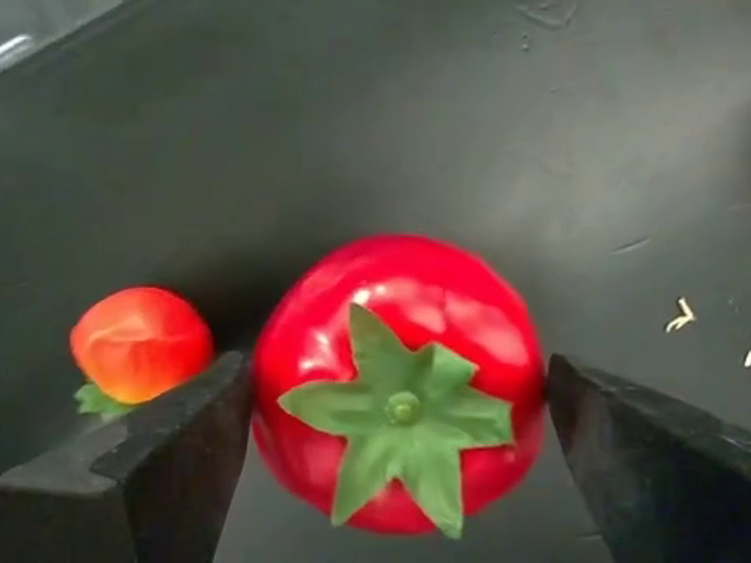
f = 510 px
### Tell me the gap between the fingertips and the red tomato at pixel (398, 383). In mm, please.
approx. 16mm

